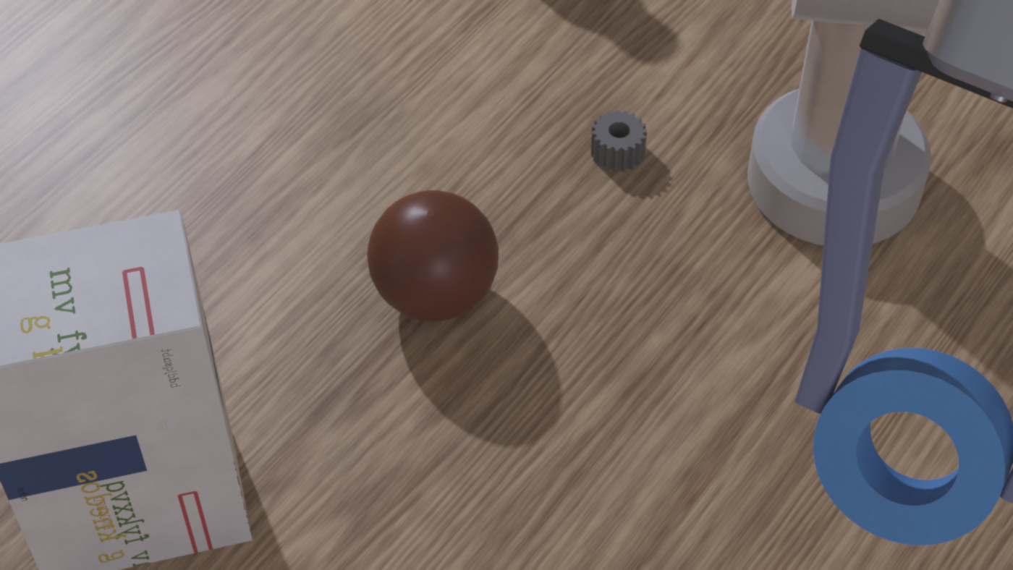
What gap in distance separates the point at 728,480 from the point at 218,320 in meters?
0.27

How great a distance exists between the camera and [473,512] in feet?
2.75

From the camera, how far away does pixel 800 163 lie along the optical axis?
0.93 m

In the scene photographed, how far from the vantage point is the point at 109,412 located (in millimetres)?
725

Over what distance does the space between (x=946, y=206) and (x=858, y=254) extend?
1.453 ft

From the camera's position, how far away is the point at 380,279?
0.88 metres

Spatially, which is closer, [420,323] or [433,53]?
[420,323]

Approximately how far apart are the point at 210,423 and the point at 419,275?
0.15 meters

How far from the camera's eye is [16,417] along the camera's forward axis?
712mm

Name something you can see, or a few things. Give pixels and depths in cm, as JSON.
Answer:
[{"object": "gear", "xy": [618, 141], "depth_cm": 96.2}]

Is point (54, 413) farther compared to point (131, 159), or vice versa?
point (131, 159)

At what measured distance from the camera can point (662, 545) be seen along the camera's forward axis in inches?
32.62

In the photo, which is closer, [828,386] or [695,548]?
[828,386]

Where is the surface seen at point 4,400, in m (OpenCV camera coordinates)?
(-0.200, 0.046, 0.701)

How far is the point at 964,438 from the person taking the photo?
1.767ft

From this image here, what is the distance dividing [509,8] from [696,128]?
0.14 meters

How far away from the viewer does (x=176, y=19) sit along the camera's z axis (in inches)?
41.27

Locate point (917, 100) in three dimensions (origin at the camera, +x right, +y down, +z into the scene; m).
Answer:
(0.235, -0.106, 1.005)
